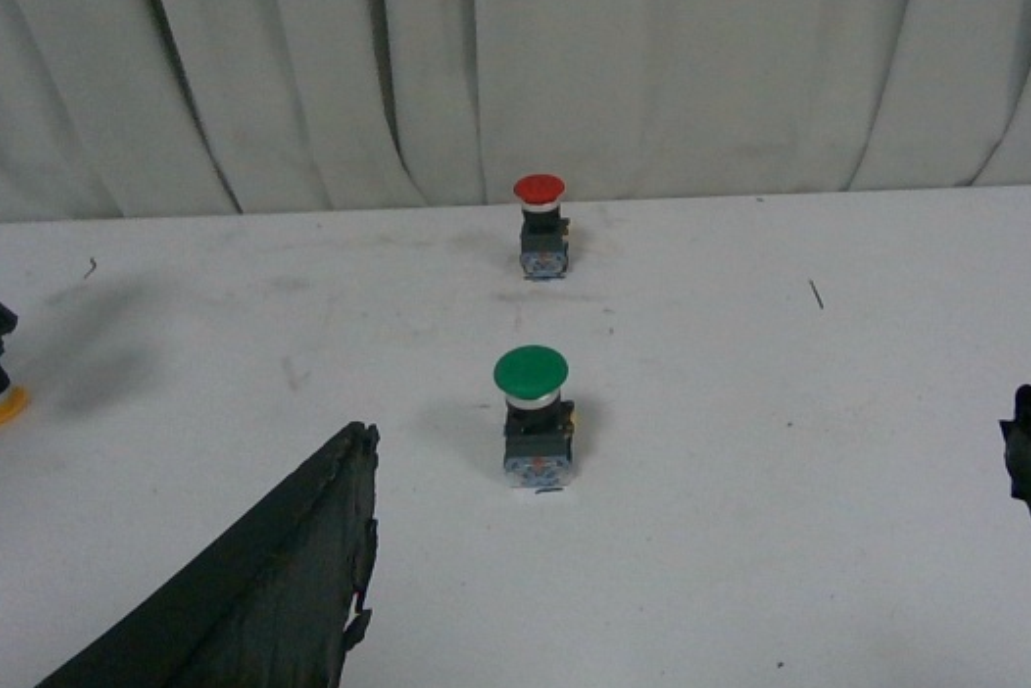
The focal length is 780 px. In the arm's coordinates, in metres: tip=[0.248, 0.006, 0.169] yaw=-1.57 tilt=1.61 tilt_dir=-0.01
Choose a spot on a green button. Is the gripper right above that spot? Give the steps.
Green button: at (532, 373)
Spot straight below the gripper: below the picture
Error right in the picture ≈ -0.048 m
Error up in the picture ≈ 0.242 m
Picture right, in the arm's axes = (cos(yaw), sin(yaw)) = (cos(-1.57), sin(-1.57)) = (0.001, -1.000)
Picture up, in the arm's axes = (-sin(yaw), cos(yaw)) = (1.000, 0.001)
Move = error right × picture right + error up × picture up = -0.048 × (0.001, -1.000) + 0.242 × (1.000, 0.001) = (0.242, 0.048) m
Target = tip + move = (0.248, 0.006) + (0.242, 0.048) = (0.490, 0.054) m
Distance to move = √(0.242² + 0.048²) = 0.247 m
Lined up (within 0.02 m)? 0.247 ≥ 0.02, so no
